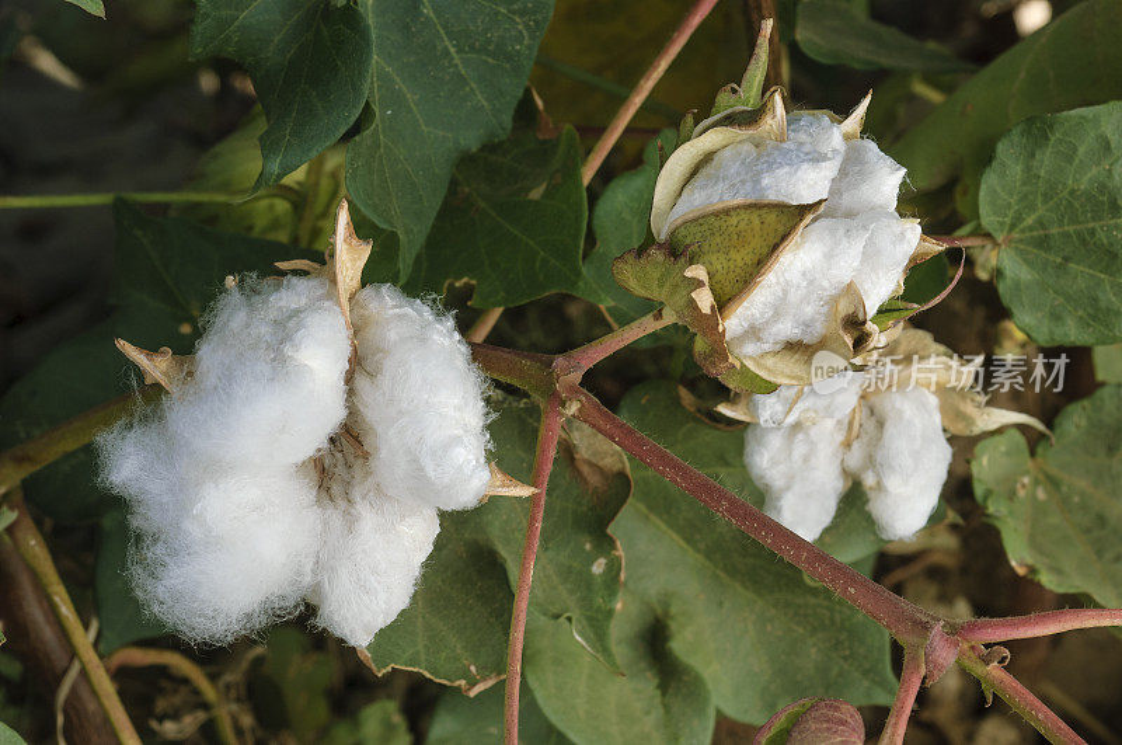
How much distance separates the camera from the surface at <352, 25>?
30.9 cm
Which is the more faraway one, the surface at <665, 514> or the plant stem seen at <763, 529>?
the surface at <665, 514>
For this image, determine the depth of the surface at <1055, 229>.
35.8 cm
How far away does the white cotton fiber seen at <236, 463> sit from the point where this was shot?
27.8 cm
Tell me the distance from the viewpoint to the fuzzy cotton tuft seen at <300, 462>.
28.9 cm
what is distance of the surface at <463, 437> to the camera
27.8 cm
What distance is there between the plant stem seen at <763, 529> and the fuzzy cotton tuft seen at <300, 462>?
9.4 cm
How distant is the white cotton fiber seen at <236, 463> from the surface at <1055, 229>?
21.2 cm
